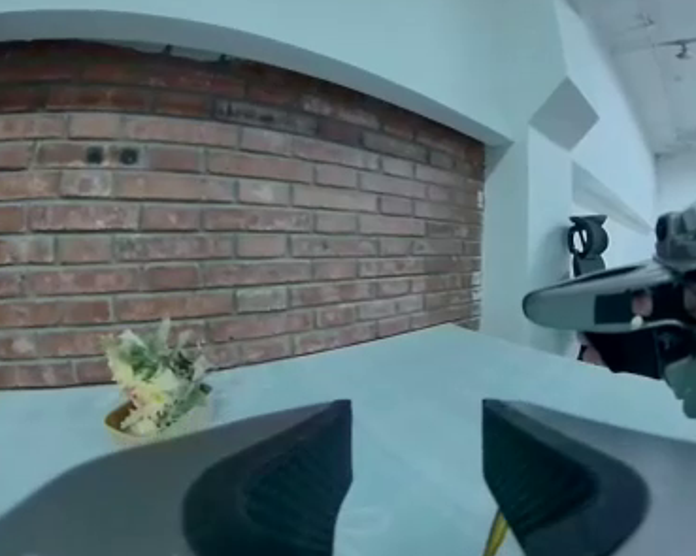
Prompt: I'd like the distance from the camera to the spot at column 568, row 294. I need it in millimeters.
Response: The depth is 143 millimeters.

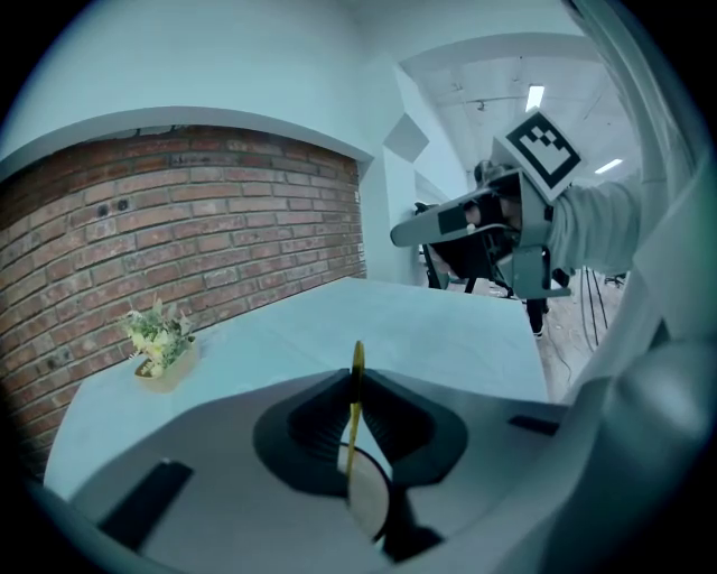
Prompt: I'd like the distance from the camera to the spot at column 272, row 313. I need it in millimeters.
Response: The depth is 541 millimeters.

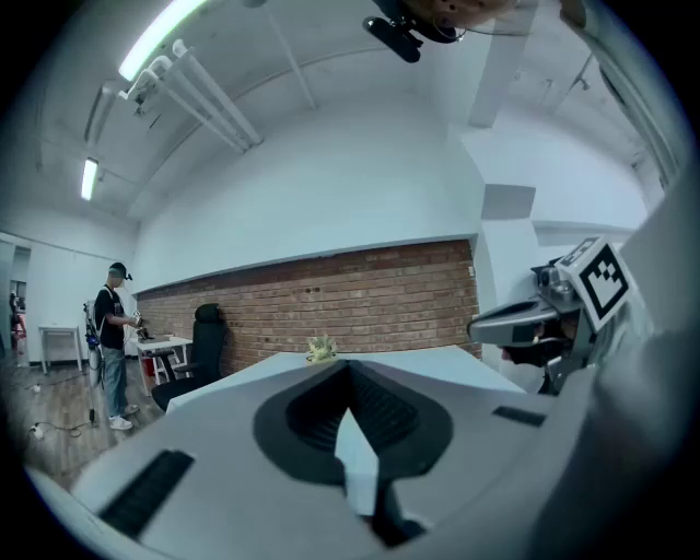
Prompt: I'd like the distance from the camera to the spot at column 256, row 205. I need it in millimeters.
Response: The depth is 1183 millimeters.

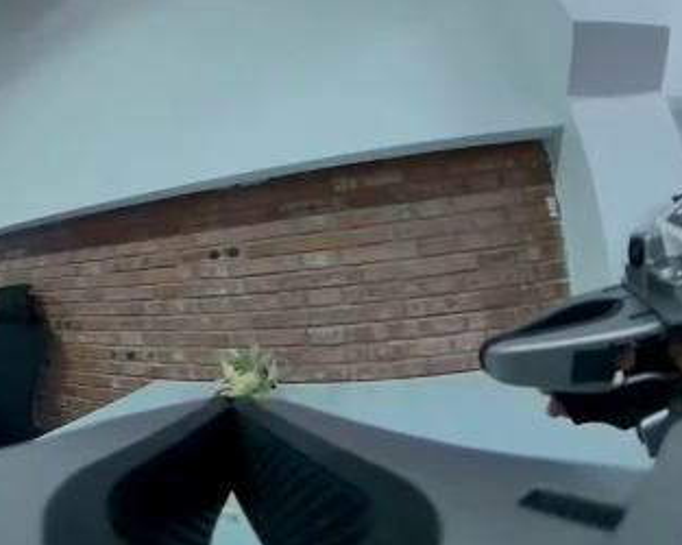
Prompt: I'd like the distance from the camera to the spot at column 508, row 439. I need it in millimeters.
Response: The depth is 612 millimeters.

